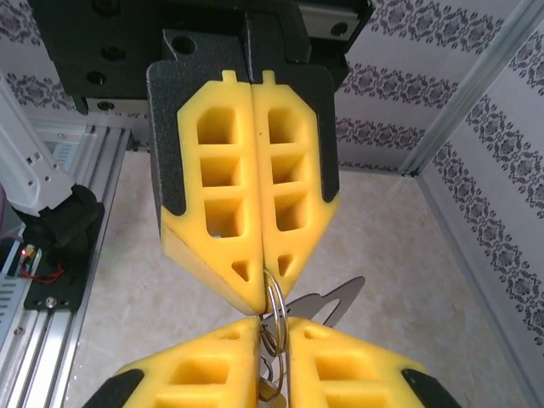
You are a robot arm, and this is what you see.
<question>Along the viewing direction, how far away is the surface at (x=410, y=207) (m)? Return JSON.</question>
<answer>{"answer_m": 0.79}</answer>
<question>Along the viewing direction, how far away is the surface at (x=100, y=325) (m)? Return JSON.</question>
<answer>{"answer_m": 0.48}</answer>
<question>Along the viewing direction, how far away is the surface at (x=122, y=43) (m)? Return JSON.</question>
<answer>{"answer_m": 0.10}</answer>
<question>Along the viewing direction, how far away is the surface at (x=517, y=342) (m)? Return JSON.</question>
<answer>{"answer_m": 0.61}</answer>
